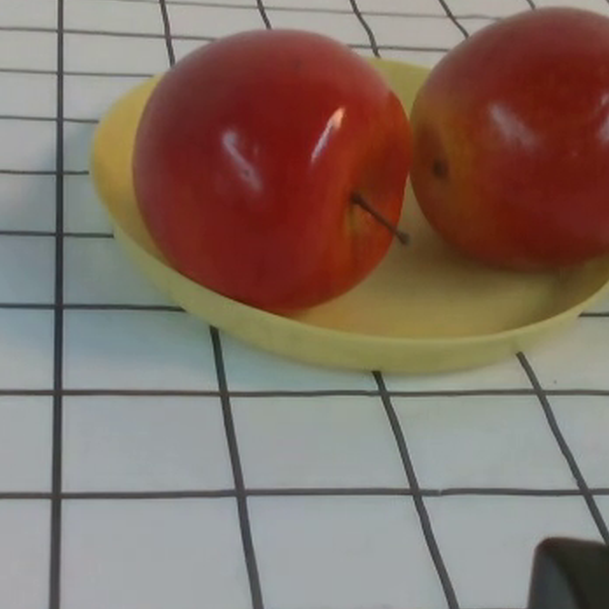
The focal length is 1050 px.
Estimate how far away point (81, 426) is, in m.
0.295
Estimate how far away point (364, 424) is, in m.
0.306
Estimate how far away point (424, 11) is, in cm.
53.6
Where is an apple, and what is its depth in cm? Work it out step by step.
Pixel: (273, 126)
Endpoints: (230, 299), (310, 32)
Size in the image = √((310 − 230)² + (299 − 32)²) = 279 px
True size ≈ 8.0 cm
Distance from the camera = focal length × true size ÷ size in the image = 1050 × 8.0 ÷ 279 = 30.1 cm
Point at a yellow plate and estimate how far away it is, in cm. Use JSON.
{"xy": [433, 310], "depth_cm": 34.6}
